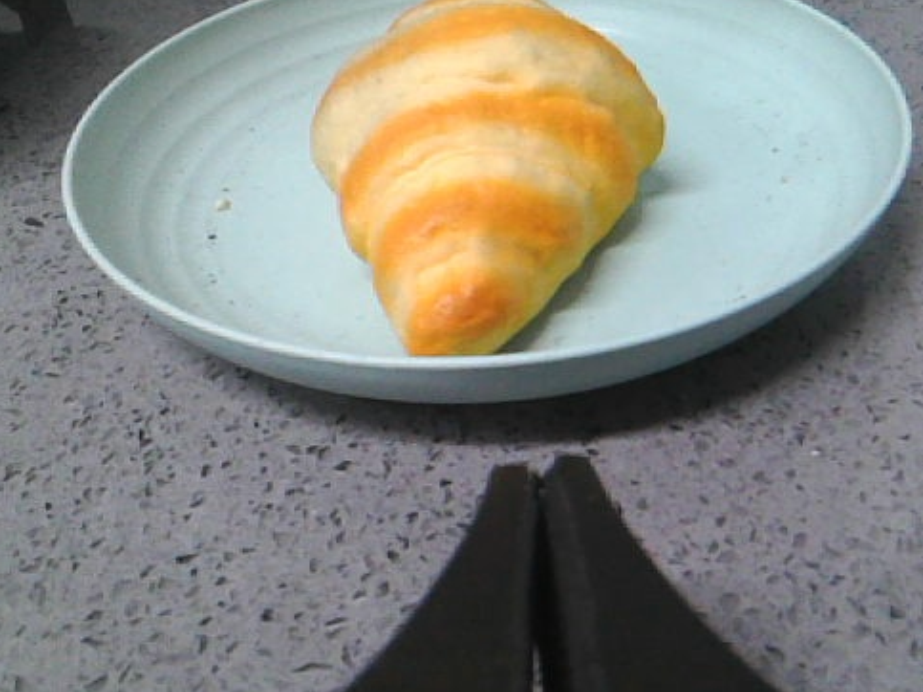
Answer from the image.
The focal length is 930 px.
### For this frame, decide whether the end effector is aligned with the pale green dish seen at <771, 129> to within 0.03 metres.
No

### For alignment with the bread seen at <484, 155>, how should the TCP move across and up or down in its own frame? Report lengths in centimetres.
To line the gripper up with the bread seen at <484, 155> in its own frame, it should move 1.2 centimetres left and 2.7 centimetres up.

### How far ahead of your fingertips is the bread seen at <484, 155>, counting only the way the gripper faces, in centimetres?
Something like 9.2 centimetres.

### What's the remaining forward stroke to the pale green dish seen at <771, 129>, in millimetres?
Close to 159 millimetres.

